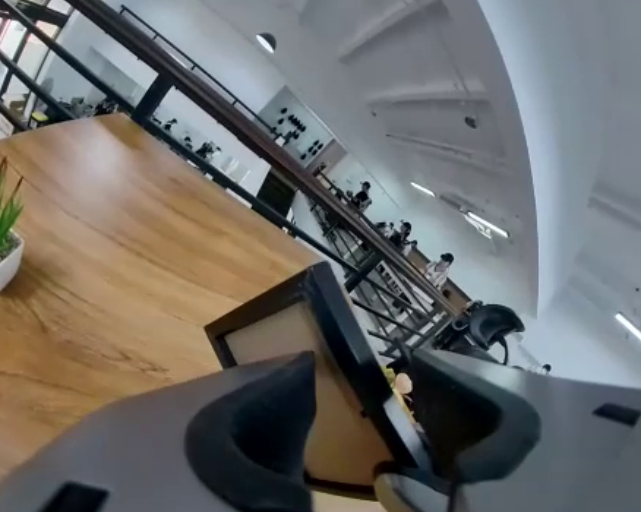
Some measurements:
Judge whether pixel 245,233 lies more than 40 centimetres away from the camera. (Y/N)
Y.
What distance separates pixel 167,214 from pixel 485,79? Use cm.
Roughly 160.3 centimetres.
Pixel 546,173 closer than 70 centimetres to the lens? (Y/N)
N.
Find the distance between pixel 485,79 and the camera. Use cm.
Roughly 83.2 centimetres.
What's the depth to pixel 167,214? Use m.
Roughly 0.425 metres.
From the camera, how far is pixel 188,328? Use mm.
Roughly 293 millimetres.
